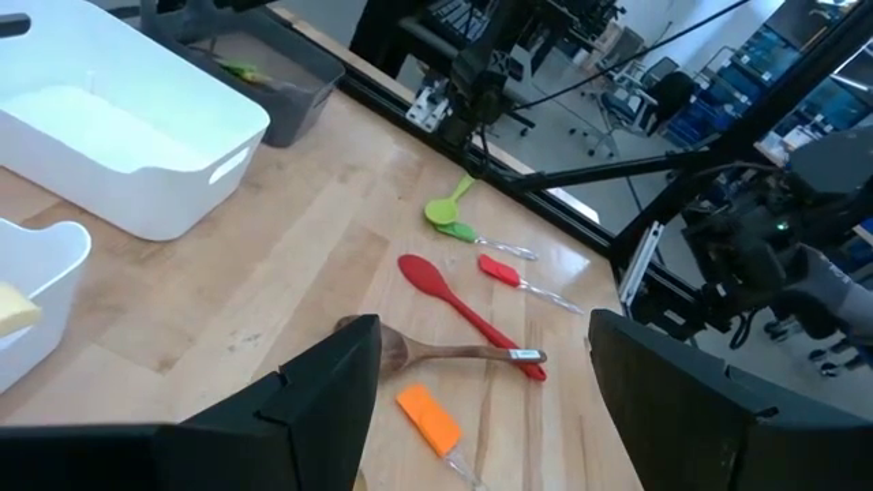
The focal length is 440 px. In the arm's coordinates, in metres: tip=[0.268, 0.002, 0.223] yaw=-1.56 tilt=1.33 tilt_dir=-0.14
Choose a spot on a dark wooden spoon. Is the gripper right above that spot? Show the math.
Dark wooden spoon: pixel (404, 352)
Spot straight below the gripper: below the image
Gap right in the image ≈ 0.072 m
Gap up in the image ≈ 0.170 m
Image right, in the arm's axes = (cos(yaw), sin(yaw)) = (cos(-1.56), sin(-1.56)) = (0.011, -1.000)
Image up, in the arm's axes = (-sin(yaw), cos(yaw)) = (1.000, 0.011)
Move = gap right · image right + gap up · image up = 0.072 · (0.011, -1.000) + 0.170 · (1.000, 0.011) = (0.171, -0.070) m
Target = tip + move = (0.268, 0.002) + (0.171, -0.070) = (0.439, -0.068) m
Distance to move = √(0.171² + (-0.070)²) = 0.185 m
Lined up (within 0.02 m)? 0.185 ≥ 0.02, so no
